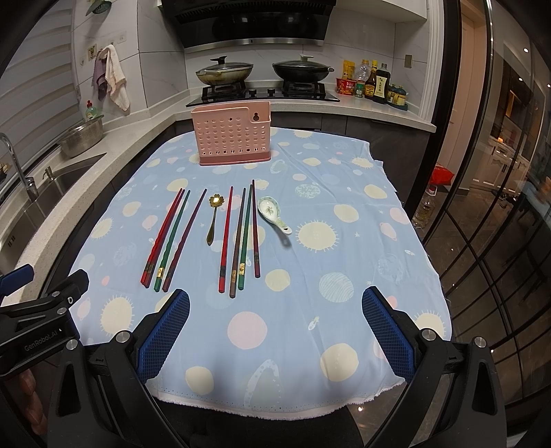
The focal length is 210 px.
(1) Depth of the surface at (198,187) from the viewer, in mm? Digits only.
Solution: 433
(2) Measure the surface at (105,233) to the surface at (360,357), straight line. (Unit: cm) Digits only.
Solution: 49.5
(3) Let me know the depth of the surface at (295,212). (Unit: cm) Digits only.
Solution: 37.6
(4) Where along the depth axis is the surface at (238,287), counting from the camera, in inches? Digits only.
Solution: 10.6
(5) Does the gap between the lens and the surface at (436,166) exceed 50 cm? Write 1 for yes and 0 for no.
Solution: 1
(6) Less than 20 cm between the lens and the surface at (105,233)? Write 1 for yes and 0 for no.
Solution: 0
